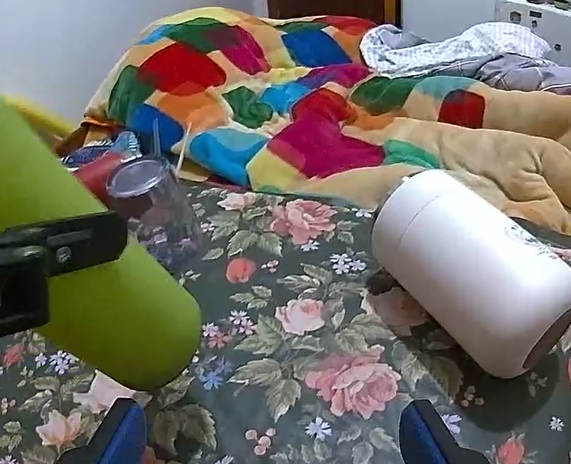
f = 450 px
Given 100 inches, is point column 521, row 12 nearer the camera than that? Yep
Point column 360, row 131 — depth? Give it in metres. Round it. The camera is 0.69 metres from point column 360, row 131.
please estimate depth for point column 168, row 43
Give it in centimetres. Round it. Maybe 85 centimetres.
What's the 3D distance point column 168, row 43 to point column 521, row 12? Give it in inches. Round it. Close to 52 inches.
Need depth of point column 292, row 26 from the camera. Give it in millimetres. The camera is 1042 millimetres from point column 292, row 26.
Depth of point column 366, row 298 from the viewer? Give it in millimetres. Maybe 315 millimetres.
